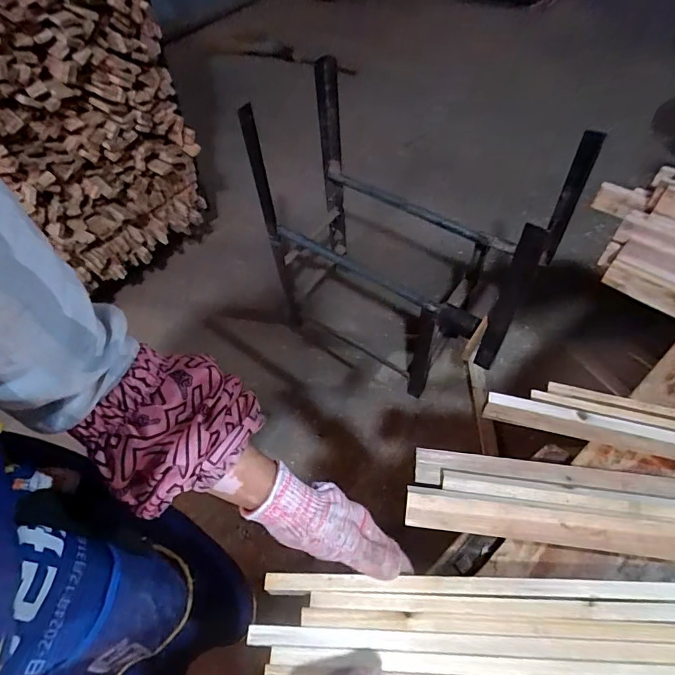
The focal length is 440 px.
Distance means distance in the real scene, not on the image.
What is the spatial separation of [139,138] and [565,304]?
53.27 inches

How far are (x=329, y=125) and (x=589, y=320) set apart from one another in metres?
0.968

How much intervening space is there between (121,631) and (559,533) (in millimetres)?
422

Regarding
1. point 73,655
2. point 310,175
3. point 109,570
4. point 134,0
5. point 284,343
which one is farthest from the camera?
point 310,175

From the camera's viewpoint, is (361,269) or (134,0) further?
(361,269)

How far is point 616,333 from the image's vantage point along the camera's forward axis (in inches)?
51.74

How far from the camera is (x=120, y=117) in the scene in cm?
111.7

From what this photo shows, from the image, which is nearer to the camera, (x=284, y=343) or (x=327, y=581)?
(x=327, y=581)

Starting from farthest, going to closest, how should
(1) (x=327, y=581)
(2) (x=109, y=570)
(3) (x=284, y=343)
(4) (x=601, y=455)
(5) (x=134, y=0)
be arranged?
1. (3) (x=284, y=343)
2. (5) (x=134, y=0)
3. (4) (x=601, y=455)
4. (1) (x=327, y=581)
5. (2) (x=109, y=570)

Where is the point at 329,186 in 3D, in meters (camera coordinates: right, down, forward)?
(-0.021, -0.429, 1.251)

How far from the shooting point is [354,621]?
39.8 centimetres

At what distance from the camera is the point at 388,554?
40.0 cm

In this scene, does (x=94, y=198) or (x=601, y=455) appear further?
(x=94, y=198)

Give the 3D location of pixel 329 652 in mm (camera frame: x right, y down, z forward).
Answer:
(-7, 275, 384)

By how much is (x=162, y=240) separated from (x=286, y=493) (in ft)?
3.997

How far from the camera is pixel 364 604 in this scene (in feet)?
1.332

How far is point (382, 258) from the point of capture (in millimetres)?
1463

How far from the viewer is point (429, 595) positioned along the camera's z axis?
1.336 feet

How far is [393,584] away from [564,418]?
269 mm

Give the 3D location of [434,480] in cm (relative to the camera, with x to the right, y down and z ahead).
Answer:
(10.8, 15.9, 49.2)

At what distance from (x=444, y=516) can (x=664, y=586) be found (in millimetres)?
199

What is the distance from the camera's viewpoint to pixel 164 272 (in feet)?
5.265

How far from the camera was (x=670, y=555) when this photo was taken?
44.0 centimetres
